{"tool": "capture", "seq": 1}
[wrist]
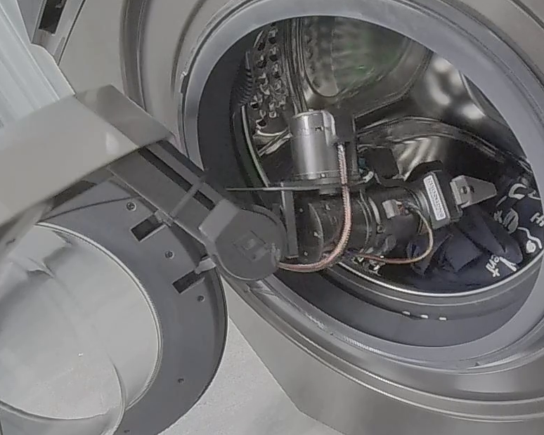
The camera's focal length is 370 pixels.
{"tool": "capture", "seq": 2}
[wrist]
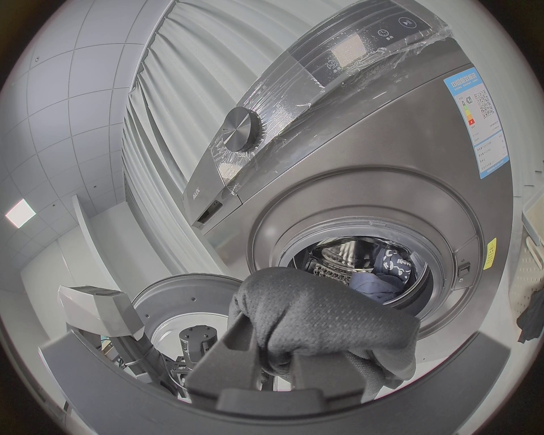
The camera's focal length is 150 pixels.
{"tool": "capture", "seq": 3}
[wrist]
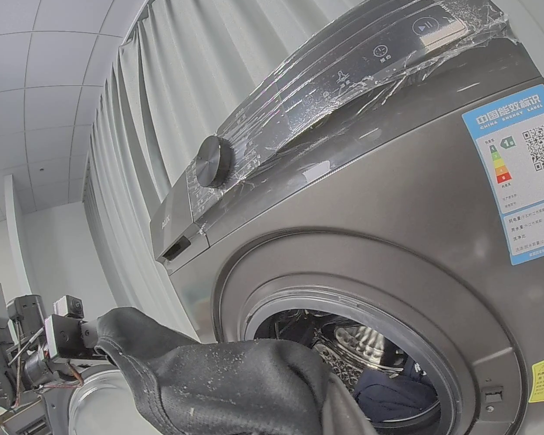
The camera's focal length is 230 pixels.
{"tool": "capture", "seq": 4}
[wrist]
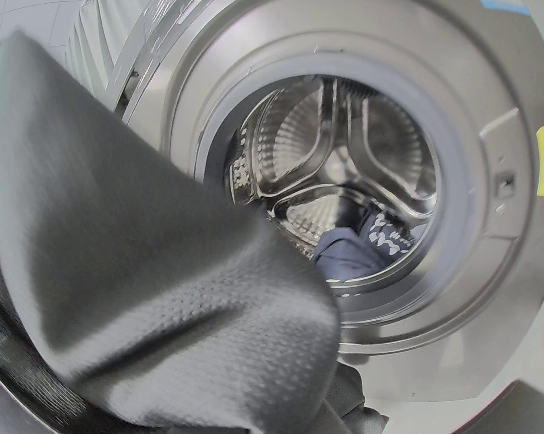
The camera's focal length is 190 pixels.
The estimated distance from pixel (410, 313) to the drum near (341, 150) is 35 cm.
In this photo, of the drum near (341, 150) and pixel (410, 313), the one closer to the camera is pixel (410, 313).
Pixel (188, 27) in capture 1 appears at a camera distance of 25 cm.
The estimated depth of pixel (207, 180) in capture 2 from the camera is 26 cm.
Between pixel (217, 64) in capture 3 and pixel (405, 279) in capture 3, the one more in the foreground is pixel (405, 279) in capture 3.
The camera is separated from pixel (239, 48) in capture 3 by 98 cm.
